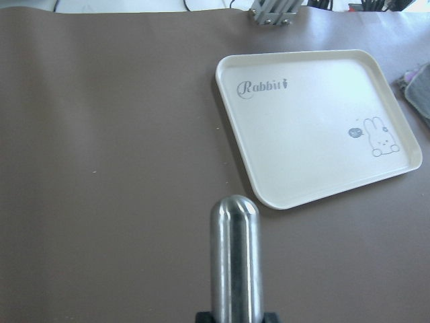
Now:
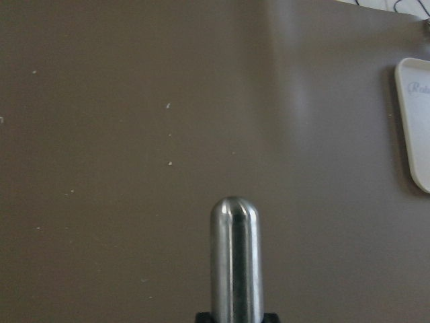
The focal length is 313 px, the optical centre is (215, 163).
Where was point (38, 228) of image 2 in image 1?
out of view
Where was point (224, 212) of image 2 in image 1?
moved
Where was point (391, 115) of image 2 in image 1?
[220, 126]
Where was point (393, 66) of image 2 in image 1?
[214, 70]
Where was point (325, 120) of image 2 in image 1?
[127, 155]
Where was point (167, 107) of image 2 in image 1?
out of view
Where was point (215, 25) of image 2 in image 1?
out of view
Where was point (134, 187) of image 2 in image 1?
out of view
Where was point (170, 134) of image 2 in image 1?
out of view
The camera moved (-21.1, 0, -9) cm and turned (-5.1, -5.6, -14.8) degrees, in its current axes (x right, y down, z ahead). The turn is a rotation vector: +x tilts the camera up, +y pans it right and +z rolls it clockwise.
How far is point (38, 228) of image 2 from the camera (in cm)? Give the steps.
Match in image 1: out of view, so can't triangulate
Depth ≈ 31.4 cm
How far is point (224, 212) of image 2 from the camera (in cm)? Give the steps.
Match in image 1: it moved, so can't triangulate
Depth ≈ 14.7 cm
